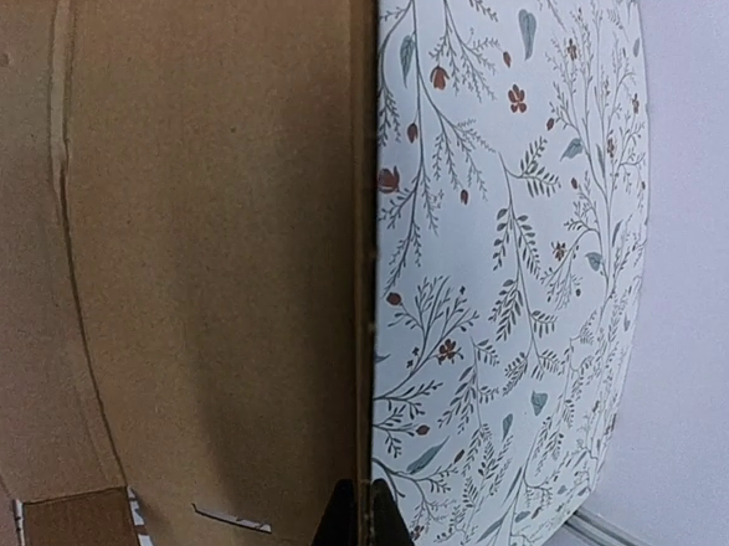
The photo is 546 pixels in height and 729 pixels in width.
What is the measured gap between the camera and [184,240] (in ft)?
0.365

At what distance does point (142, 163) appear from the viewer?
0.358ft

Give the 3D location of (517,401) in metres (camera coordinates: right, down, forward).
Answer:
(0.108, 0.090, 0.276)

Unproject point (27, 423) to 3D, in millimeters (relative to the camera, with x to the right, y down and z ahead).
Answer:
(-120, 54, 112)

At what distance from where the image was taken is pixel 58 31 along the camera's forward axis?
0.096m

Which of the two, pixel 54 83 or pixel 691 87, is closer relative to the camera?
pixel 54 83

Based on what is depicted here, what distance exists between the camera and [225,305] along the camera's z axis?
0.113m

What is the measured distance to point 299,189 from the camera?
0.335ft

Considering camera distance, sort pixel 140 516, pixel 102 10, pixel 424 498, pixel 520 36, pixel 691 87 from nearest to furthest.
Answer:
pixel 102 10, pixel 140 516, pixel 520 36, pixel 424 498, pixel 691 87

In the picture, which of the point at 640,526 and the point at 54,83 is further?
the point at 640,526

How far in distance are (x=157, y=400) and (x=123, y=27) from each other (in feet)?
0.395

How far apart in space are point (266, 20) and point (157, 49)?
0.035 metres

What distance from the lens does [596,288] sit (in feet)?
1.028

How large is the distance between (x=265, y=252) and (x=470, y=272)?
5.29 inches

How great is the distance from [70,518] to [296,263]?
132mm

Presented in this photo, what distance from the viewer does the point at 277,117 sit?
0.100 m

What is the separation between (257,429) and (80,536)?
86 millimetres

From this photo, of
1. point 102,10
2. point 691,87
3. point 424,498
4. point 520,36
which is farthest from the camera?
point 691,87

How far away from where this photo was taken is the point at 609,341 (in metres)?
0.358

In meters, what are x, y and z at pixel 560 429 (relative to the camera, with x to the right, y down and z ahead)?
(0.179, 0.142, 0.340)

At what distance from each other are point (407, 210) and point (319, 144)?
0.294 ft

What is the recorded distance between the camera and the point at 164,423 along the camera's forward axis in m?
0.127

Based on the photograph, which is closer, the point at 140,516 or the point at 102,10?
the point at 102,10
